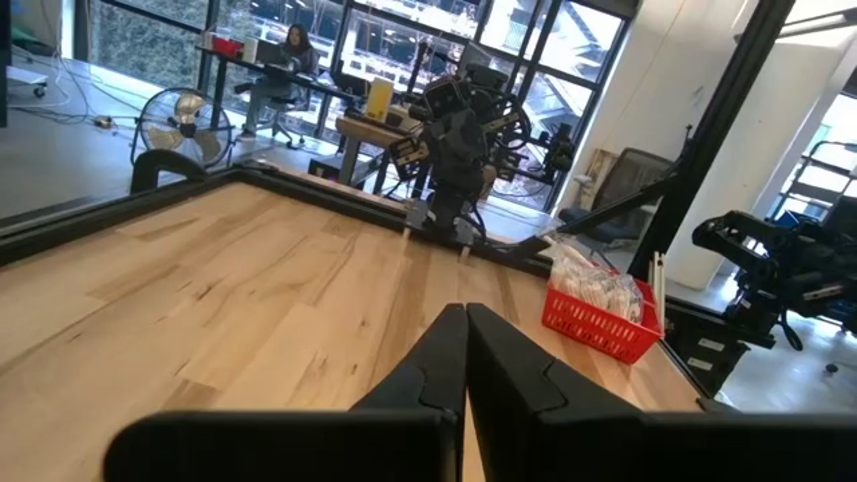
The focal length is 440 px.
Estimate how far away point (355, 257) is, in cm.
60.8
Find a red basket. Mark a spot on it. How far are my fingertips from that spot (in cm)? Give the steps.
Where the fingertips would meet: pixel (471, 321), depth ~ 11.0 cm
Red basket: pixel (617, 336), depth ~ 52.6 cm
Forward = object depth - fingertip depth = 52.6 - 11.0 = 41.6 cm
Right of the fingertips ~ 21.7 cm
Down from the fingertips ~ 9.2 cm
Straight-line distance = sqrt(forward**2 + right**2 + down**2) = sqrt(41.6**2 + 21.7**2 + 9.2**2) = 47.8 cm
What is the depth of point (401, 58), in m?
4.177
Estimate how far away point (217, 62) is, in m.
4.372
